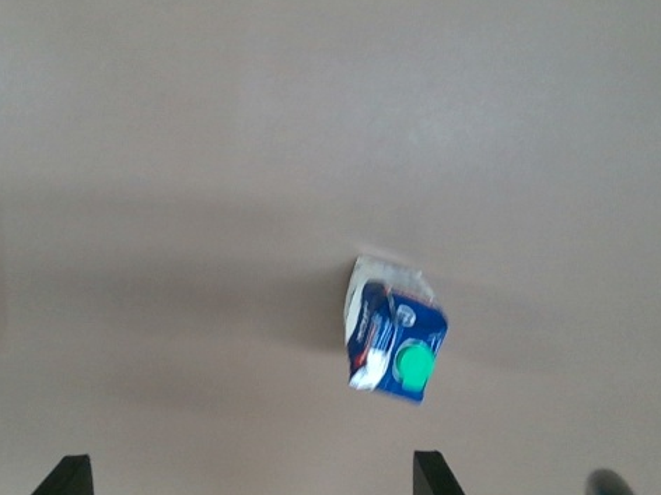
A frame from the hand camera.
The point at (355, 230) has a depth from the camera of 618 millimeters.
The point at (509, 463) lies at roughly 667 millimeters from the camera.
Seen from the camera, the point at (272, 206) lies at a depth of 613 millimeters.
